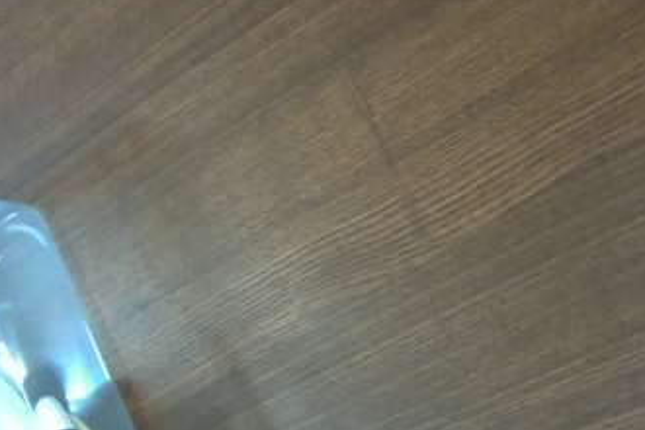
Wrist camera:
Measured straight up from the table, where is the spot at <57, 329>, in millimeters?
0 mm.
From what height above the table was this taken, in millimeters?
293 mm.
